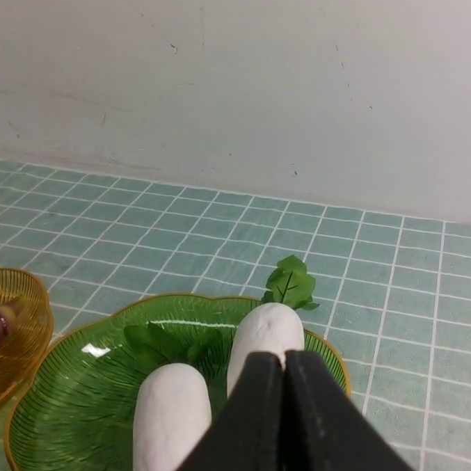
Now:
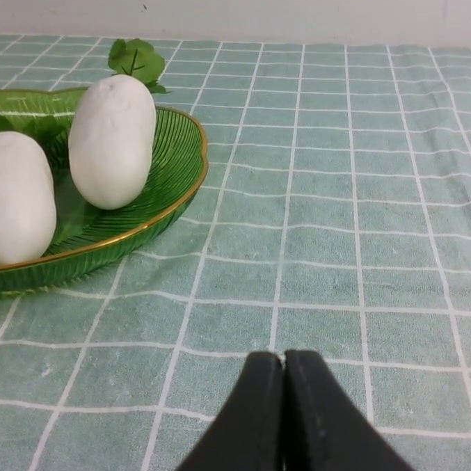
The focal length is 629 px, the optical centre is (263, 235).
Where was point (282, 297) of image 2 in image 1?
out of view
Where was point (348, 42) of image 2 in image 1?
out of view
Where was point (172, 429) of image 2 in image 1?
out of view
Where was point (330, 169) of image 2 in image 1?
[466, 415]
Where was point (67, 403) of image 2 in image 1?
out of view
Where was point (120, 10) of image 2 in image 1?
[272, 174]
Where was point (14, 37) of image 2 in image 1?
[177, 189]
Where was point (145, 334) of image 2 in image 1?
out of view
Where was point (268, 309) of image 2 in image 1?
out of view
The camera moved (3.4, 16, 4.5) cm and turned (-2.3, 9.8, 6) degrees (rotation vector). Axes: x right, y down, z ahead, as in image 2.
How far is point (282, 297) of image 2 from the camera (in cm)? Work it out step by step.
Match in image 1: out of view, so can't triangulate
Depth ≈ 36.0 cm
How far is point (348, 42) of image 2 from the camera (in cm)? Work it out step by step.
Match in image 1: out of view, so can't triangulate
Depth ≈ 74.2 cm
